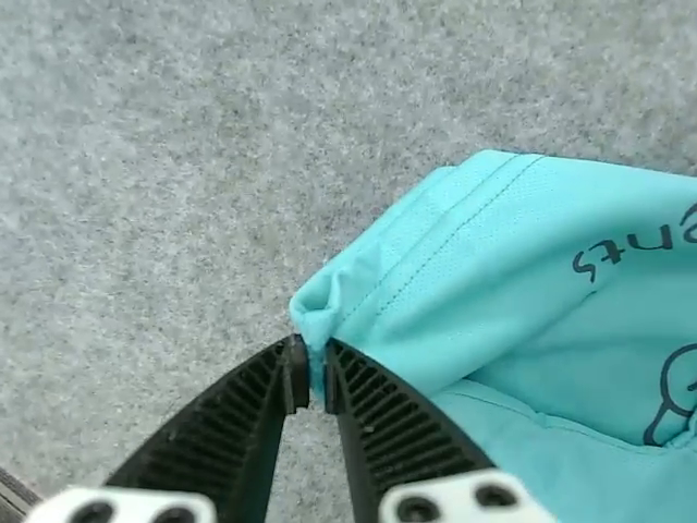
Identify the one closer to the camera: the spot at x=204, y=70 or the teal shirt at x=524, y=262. Return JSON. -> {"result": "teal shirt at x=524, y=262"}
Identify the one closer to the camera: the spot at x=464, y=217 or the spot at x=341, y=148. Return JSON. -> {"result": "spot at x=464, y=217"}
Identify the one closer to the camera: the spot at x=94, y=374 or the spot at x=637, y=467. Return JSON. -> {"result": "spot at x=637, y=467"}
Is the camera more than 430mm away from the spot at x=293, y=94? Return JSON. -> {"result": false}
Estimate the true distance between the spot at x=94, y=374 and the spot at x=293, y=94. I need it in mm. Roughly is fine. Return JSON. -> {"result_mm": 132}
Need depth of the spot at x=81, y=214 from the camera. I need it in mm. Roughly is fine. Return JSON. -> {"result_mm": 186}
